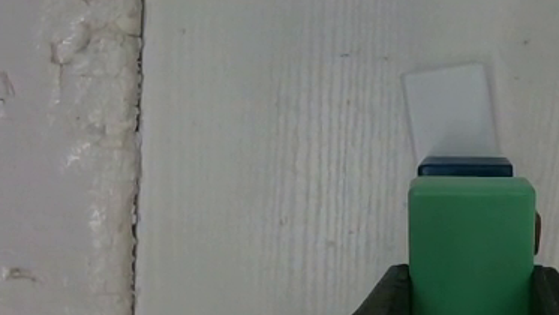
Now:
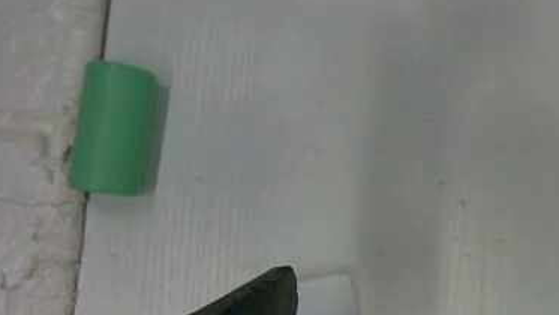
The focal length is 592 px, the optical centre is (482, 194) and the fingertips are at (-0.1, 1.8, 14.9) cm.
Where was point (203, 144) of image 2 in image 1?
out of view
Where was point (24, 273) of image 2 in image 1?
[77, 46]
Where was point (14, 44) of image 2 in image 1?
out of view
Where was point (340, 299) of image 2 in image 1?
[471, 99]
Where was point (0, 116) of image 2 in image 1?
out of view
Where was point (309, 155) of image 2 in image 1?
out of view
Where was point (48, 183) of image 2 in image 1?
out of view
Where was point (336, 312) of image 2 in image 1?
[464, 117]
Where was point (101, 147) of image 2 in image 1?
out of view
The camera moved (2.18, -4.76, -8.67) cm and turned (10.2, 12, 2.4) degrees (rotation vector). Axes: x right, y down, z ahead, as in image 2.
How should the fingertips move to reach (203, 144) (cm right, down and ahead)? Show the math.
Same point in image 1: out of view, so can't triangulate
Depth ≈ 29.3 cm
Right of the camera = (x - centre x) × depth / focal length = (203 - 482) × 29.3 / 592 = -13.8 cm
Down from the camera = (y - centre y) × depth / focal length = (144 - 194) × 29.3 / 592 = -2.5 cm
Offset = (right, down, depth) - fingertips = (-13.8, -2.5, 29.3) - (-0.1, 1.8, 14.9) = (-13.7, -4.3, 14.4) cm
Between the fingers? no
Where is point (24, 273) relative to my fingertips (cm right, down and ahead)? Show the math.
Same point in image 1: (77, 46)
Lens distortion: small
Without the rotation = (77, 46) rotated by (-10.2, -12, -2.4) degrees = (-127, 160)
Shift in x = -127 - 24 = -151 px
Pixels from centre = -127 - 482 = -609 px
Depth = (focal length × move right - pixels from centre × move ahead) / shift = (592 × 2.18 - (-609) × (-8.67)) / (-151) = (1290.56 - 5280.03) / (-151) = -3989.47 / (-151) = 26.4 cm
Right of the camera ≈ -20.8 cm
Down from the camera ≈ 3.6 cm
Offset = (right, down, depth) - fingertips = (-20.8, 3.6, 26.4) - (-0.1, 1.8, 14.9) = (-20.7, 1.8, 11.5) cm
Between the fingers? no
